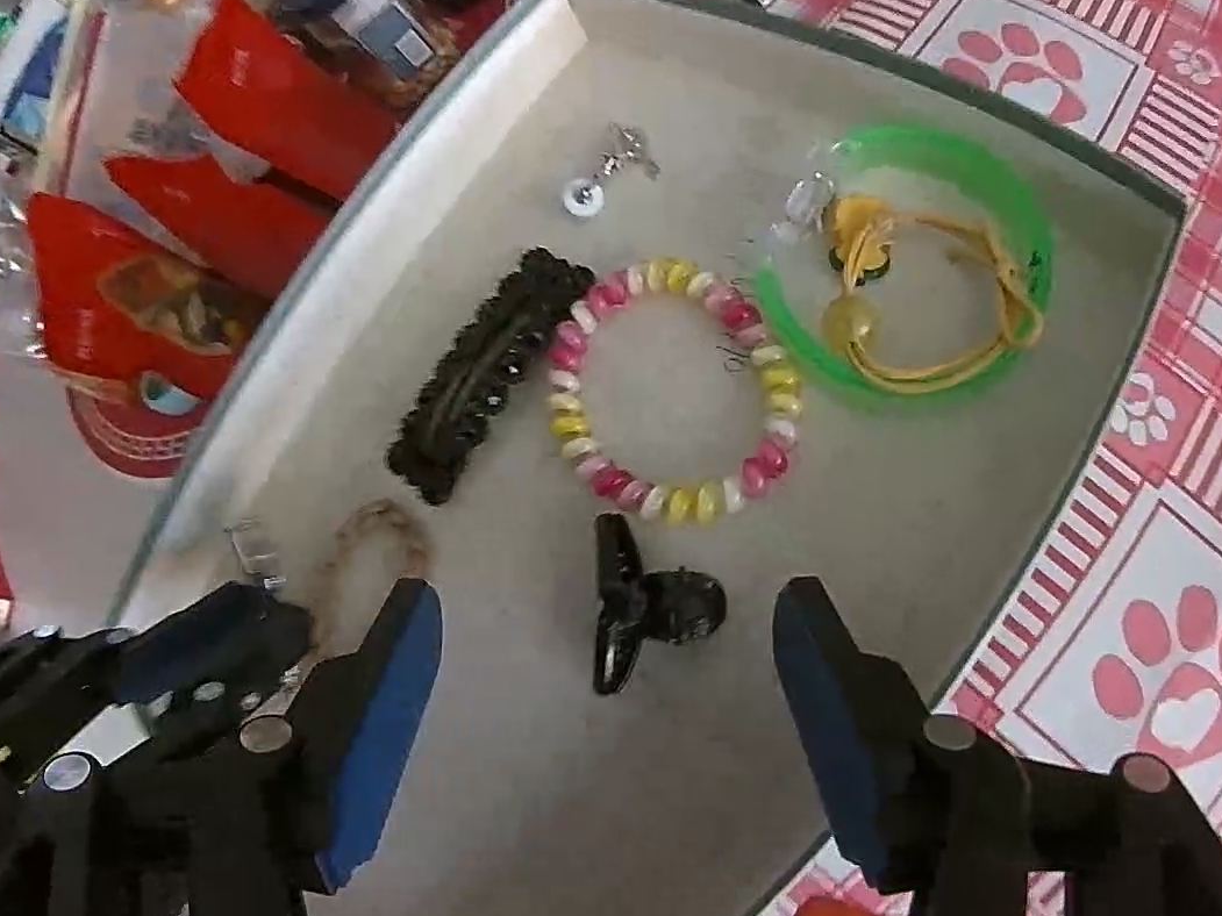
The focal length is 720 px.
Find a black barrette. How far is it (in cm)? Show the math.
Pixel: (491, 352)
Edges: (408, 482), (558, 258)
Apparent span = sqrt((558 - 408)^2 + (482 - 258)^2) = 270 px
True span: about 7.8 cm
Depth = focal length * true span / apparent span = 720 * 7.8 / 270 = 20.8 cm
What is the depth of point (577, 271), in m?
0.201
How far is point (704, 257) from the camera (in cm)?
19.0
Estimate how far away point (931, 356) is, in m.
0.158
